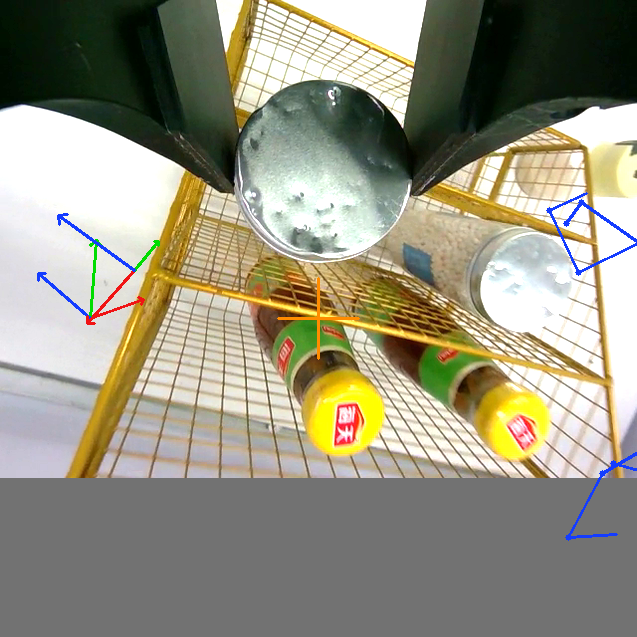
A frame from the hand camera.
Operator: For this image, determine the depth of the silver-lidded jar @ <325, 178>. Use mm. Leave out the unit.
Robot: 122
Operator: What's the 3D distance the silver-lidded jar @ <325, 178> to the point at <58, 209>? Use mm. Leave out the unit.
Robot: 290
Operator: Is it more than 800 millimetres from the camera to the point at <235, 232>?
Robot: No
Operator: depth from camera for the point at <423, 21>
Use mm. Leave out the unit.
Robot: 116
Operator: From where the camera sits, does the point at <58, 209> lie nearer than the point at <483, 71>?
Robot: No
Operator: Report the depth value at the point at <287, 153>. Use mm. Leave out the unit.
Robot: 121
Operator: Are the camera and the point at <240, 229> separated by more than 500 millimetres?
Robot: No
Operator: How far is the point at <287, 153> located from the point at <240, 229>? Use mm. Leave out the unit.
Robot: 234
